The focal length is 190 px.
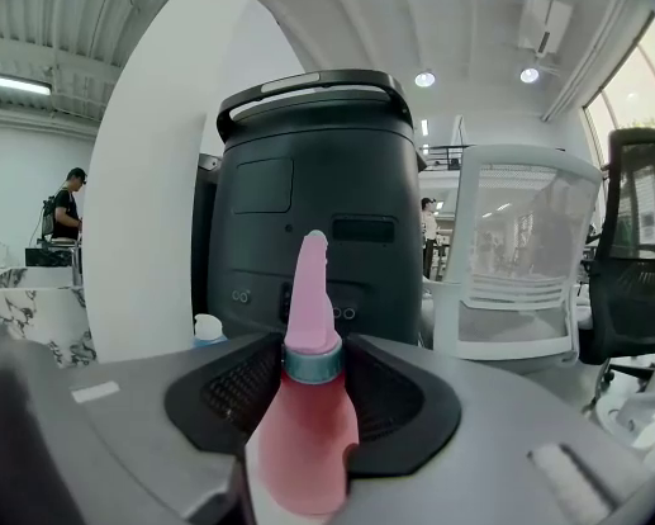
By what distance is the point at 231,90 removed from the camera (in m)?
1.147

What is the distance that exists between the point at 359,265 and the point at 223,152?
0.468 m

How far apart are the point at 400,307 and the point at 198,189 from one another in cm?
79.5

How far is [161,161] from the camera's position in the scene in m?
0.293

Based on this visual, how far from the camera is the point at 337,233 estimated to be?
1.168 ft

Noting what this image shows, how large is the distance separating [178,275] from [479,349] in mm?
722

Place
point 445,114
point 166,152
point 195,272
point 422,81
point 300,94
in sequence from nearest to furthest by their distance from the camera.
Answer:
point 166,152 → point 300,94 → point 195,272 → point 422,81 → point 445,114

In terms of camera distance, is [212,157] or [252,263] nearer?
[252,263]

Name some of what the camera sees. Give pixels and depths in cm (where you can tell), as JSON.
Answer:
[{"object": "white mesh chair", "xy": [516, 260]}, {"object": "pink spray bottle", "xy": [304, 431]}, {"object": "tall black machine", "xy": [316, 198], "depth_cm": 35.7}]

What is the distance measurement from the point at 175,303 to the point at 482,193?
2.411 ft

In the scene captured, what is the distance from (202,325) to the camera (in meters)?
0.177

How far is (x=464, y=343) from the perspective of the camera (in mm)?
391

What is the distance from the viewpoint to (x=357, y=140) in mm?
339

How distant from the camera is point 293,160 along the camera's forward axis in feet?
1.184

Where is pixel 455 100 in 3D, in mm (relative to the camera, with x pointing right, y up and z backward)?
(3449, 4075, -3469)

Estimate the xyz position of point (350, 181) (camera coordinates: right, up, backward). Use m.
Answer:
(0.045, 0.154, -0.347)

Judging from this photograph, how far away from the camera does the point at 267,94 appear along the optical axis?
0.296 m

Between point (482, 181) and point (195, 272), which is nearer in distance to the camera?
point (482, 181)
